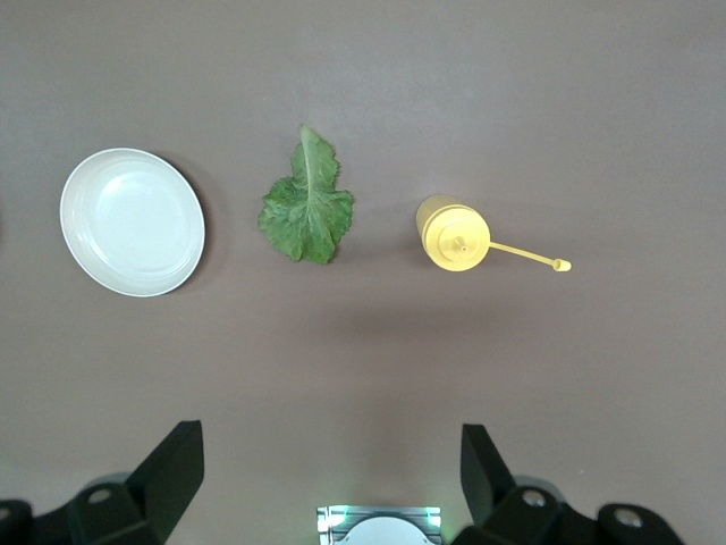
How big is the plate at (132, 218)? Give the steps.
True size ≈ 20.4 cm
Opposite edges: (77, 166), (187, 277)
Apparent size = √((187 − 77)² + (277 − 166)²) = 156 px
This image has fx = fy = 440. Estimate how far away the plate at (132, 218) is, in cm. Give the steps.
Distance from the camera = focal length × true size ÷ apparent size = 440 × 20.4 ÷ 156 = 57.5 cm
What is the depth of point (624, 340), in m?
0.600
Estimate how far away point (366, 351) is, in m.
0.630
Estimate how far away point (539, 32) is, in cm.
51.5
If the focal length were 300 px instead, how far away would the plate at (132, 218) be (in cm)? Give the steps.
Distance from the camera = focal length × true size ÷ apparent size = 300 × 20.4 ÷ 156 = 39.2 cm
